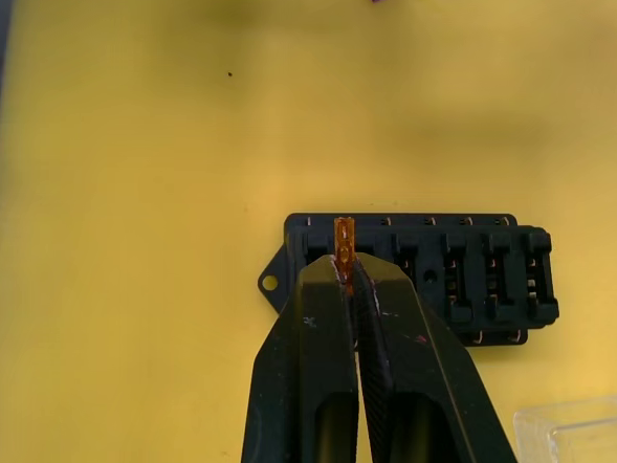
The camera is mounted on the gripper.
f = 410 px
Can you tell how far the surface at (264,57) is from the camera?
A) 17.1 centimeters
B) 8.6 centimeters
A

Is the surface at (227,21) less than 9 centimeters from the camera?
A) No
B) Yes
A

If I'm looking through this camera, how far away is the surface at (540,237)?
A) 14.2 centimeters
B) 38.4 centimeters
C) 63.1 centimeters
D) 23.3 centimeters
A

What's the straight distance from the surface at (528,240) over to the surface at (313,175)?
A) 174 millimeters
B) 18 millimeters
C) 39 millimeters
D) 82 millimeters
D

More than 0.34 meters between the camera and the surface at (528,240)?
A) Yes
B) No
B

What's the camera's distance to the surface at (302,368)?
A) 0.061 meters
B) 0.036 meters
A

